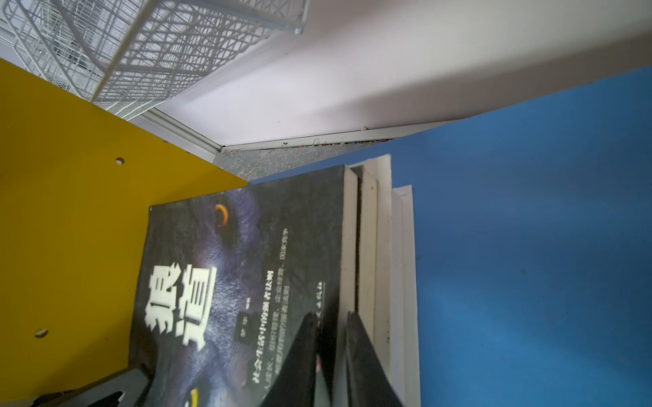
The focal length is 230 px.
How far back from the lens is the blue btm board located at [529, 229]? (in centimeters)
12.5 cm
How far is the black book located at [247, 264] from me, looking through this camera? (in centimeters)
13.1 cm
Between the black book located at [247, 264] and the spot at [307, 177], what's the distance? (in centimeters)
5.9 cm
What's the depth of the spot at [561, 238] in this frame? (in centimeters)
11.6 cm
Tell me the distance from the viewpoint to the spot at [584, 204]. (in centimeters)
11.5 cm
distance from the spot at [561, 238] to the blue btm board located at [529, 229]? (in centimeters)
1.3 cm
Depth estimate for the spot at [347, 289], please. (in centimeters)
9.7 cm
